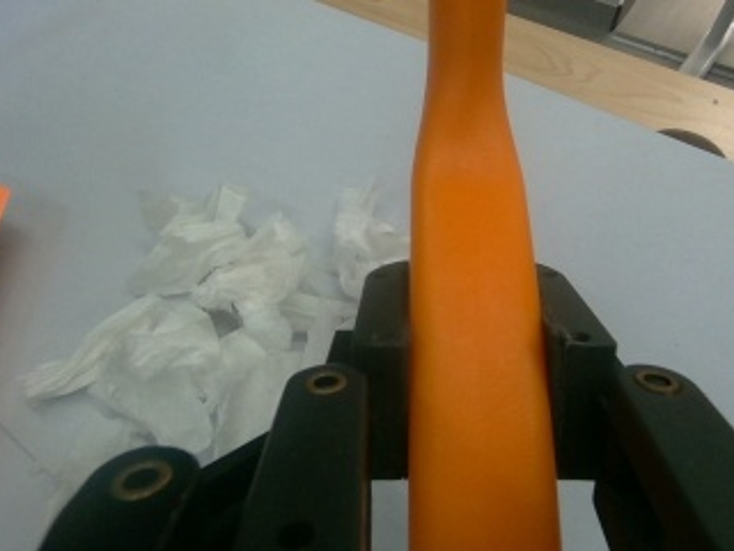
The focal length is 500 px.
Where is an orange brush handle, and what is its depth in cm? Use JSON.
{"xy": [482, 462], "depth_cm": 7.3}
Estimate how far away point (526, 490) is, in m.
0.071
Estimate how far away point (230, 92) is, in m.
0.292
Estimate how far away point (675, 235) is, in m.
0.235
